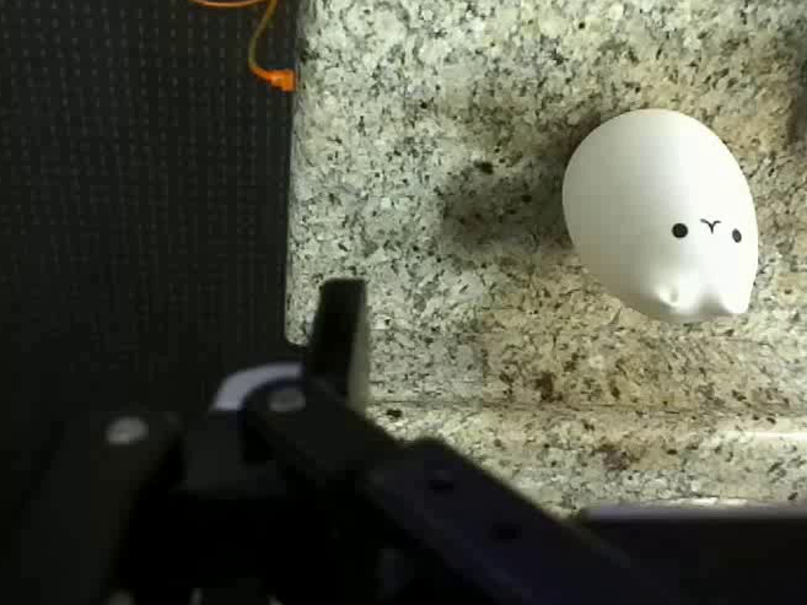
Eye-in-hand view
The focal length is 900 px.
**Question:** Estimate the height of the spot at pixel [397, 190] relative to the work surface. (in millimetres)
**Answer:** 0 millimetres

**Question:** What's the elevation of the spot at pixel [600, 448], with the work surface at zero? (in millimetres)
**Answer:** 117 millimetres

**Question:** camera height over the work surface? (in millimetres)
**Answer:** 534 millimetres

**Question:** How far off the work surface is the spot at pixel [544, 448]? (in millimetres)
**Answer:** 116 millimetres

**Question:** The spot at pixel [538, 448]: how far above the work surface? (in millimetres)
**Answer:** 116 millimetres

